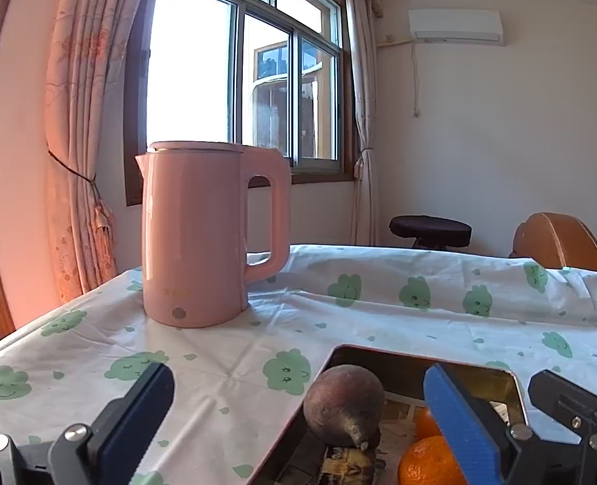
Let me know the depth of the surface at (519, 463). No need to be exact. Around 0.04m.
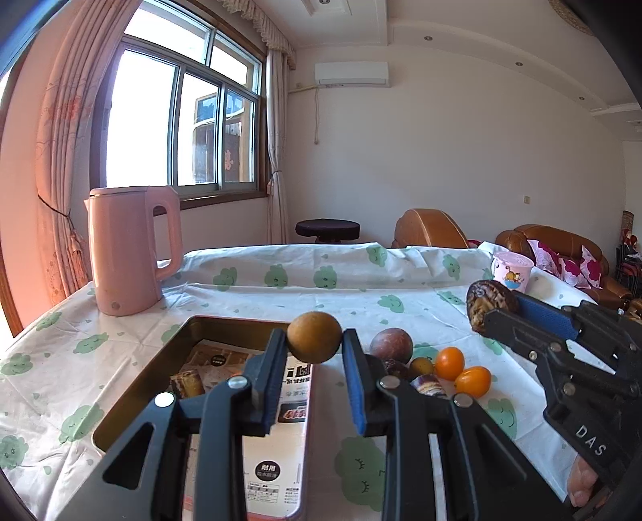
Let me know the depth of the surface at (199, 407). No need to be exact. Around 0.07m.
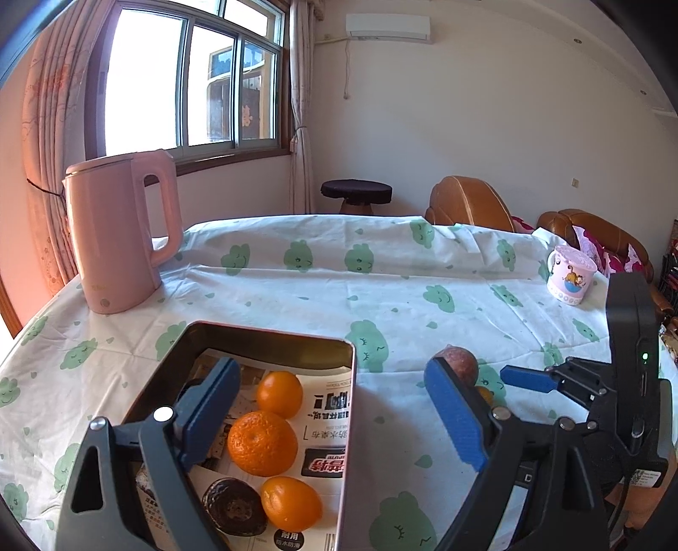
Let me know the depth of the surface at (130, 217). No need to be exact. Around 0.26m.
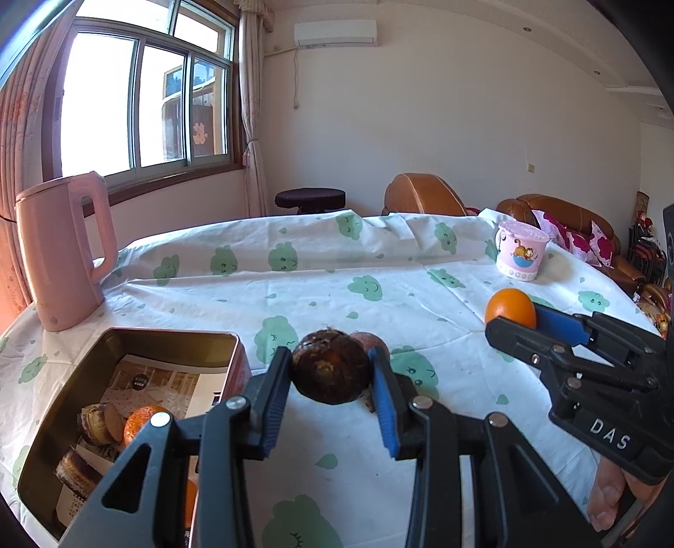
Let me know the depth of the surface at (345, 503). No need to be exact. Around 0.10m.
